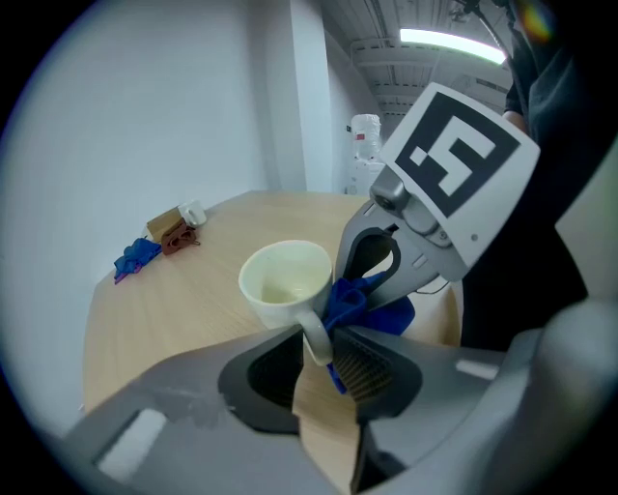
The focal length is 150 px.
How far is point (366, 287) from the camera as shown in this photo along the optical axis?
12.4 centimetres

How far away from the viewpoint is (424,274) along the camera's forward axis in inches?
3.47

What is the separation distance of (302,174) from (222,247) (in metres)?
0.850

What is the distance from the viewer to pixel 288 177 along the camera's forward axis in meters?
1.010

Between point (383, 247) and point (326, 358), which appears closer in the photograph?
point (326, 358)

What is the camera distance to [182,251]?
312 millimetres

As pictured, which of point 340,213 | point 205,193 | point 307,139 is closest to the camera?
point 340,213

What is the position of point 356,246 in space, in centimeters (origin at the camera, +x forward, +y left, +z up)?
(14.1, -4.6, 0.3)

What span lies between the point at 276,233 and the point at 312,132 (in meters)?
0.930

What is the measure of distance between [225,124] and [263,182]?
0.439 metres

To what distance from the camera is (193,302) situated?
188mm

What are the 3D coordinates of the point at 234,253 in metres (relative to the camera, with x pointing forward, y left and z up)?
(0.290, 0.162, -0.009)

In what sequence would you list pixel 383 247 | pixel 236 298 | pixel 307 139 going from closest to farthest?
pixel 383 247
pixel 236 298
pixel 307 139

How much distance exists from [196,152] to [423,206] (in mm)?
877

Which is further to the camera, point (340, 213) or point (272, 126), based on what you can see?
point (272, 126)

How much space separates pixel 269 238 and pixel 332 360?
0.960 feet

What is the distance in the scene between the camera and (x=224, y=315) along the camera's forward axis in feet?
0.569

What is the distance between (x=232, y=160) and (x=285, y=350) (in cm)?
94.1

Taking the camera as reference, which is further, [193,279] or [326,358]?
[193,279]

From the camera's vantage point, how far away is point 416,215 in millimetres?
83

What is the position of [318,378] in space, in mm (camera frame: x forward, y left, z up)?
(115, -8, -127)

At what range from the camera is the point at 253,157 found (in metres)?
0.803

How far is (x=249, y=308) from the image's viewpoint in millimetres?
183
